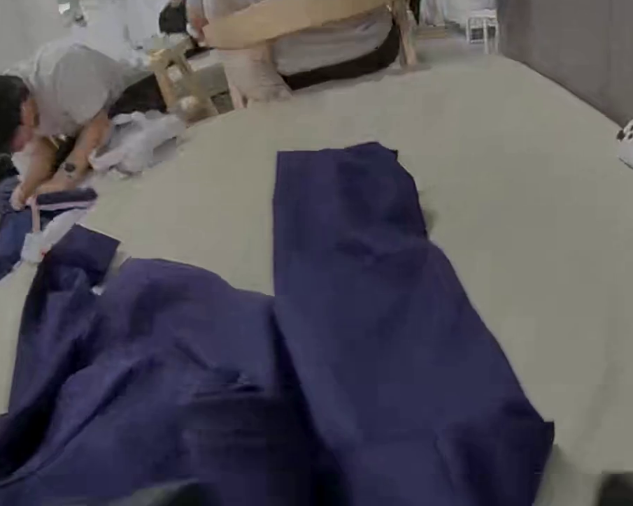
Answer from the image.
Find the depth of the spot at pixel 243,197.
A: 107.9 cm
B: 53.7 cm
B: 53.7 cm
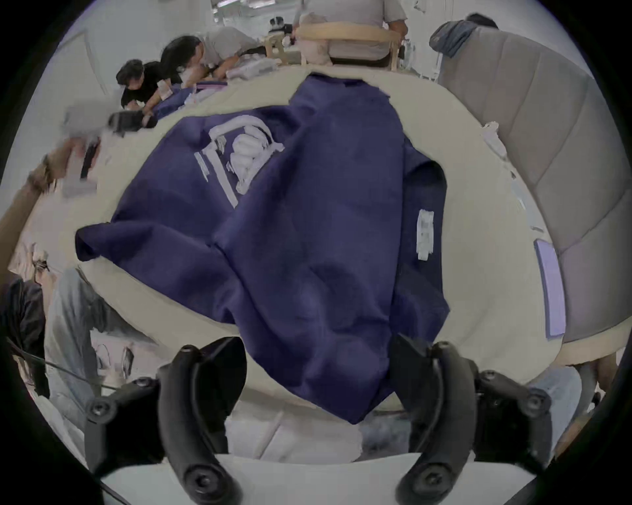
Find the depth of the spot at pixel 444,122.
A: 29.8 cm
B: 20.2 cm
A: 29.8 cm
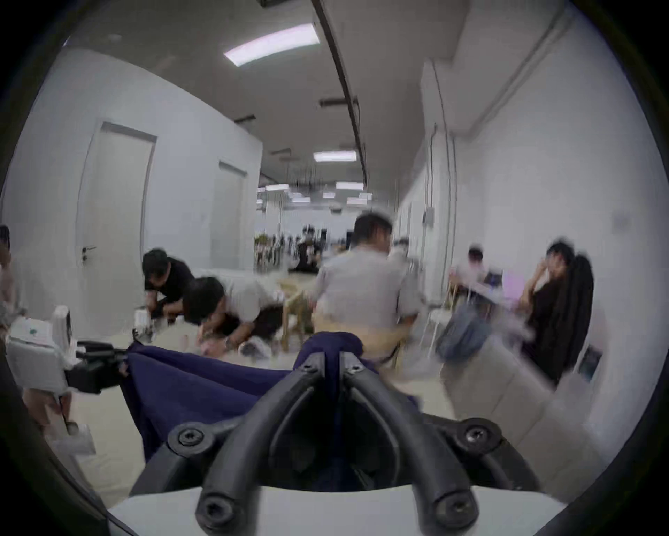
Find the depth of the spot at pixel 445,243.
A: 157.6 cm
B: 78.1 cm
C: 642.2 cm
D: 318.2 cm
D: 318.2 cm
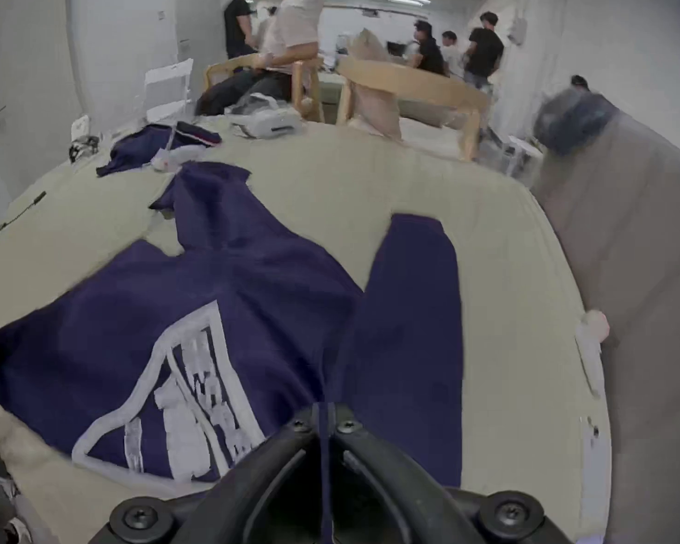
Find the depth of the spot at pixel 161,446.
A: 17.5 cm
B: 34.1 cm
A: 17.5 cm
